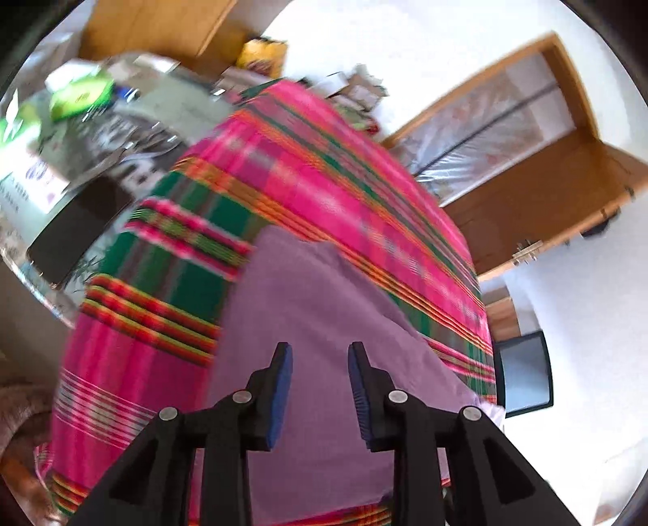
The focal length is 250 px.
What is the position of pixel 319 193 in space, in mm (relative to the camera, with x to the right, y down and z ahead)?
(-3, -111, 292)

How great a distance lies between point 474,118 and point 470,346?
164.0 centimetres

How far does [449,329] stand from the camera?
1.285 ft

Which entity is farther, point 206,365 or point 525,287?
point 525,287

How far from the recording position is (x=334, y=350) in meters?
0.194

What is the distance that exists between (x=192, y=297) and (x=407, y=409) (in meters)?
0.148

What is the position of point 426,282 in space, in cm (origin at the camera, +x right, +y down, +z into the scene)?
(17.6, -0.2, 39.2)

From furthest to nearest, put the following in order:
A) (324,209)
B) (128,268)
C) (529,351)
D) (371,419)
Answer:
(529,351)
(324,209)
(128,268)
(371,419)

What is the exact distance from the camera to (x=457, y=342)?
0.400 m

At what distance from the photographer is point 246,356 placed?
158mm

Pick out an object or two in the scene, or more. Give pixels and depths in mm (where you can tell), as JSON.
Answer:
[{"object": "cluttered glass table", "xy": [81, 121]}, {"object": "dark screen", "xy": [527, 372], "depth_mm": 887}, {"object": "purple knitted garment", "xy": [324, 304], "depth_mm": 204}, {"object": "wooden door", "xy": [547, 194]}]

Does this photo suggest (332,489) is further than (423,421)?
Yes

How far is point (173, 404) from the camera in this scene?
4.70 inches

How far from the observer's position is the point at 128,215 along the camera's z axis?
23.9 cm

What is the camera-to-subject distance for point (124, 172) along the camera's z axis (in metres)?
0.243

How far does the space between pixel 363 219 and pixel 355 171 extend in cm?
11.5

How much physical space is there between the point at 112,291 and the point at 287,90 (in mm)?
473

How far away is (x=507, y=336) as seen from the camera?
1.111 m
